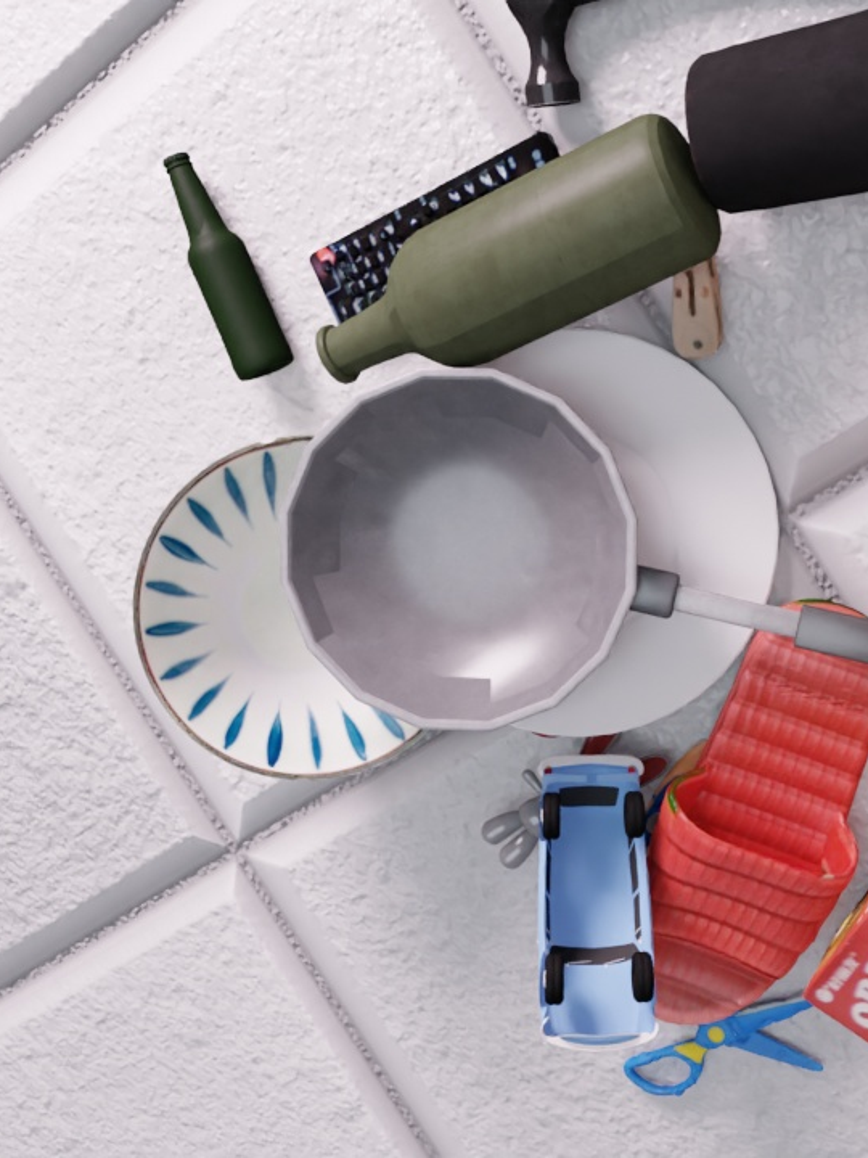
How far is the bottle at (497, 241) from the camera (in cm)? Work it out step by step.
Opposite edges: (318, 356), (698, 176)
True size ≈ 20.2 cm
Size in pixels = √((698 − 318)² + (356 − 176)²) = 420 px
Focal length ≈ 1470 px
Distance = focal length × true size / size in pixels = 1470 × 20.2 / 420 = 70.7 cm
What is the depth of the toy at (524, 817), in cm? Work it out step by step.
Opposite edges: (488, 843), (659, 754)
True size ≈ 10.5 cm
Size in pixels = √((659 − 488)² + (843 − 754)²) = 193 px
Distance = focal length × true size / size in pixels = 1470 × 10.5 / 193 = 80.0 cm
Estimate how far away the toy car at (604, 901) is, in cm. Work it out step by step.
Opposite edges: (585, 755), (599, 1047)
True size ≈ 14.6 cm
Size in pixels = √((599 − 585)² + (1047 − 755)²) = 292 px
Distance = focal length × true size / size in pixels = 1470 × 14.6 / 292 = 73.5 cm
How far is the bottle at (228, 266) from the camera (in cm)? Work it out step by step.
Opposite edges: (175, 153), (269, 375)
True size ≈ 12.9 cm
Size in pixels = √((269 − 175)² + (375 − 153)²) = 241 px
Distance = focal length × true size / size in pixels = 1470 × 12.9 / 241 = 78.7 cm
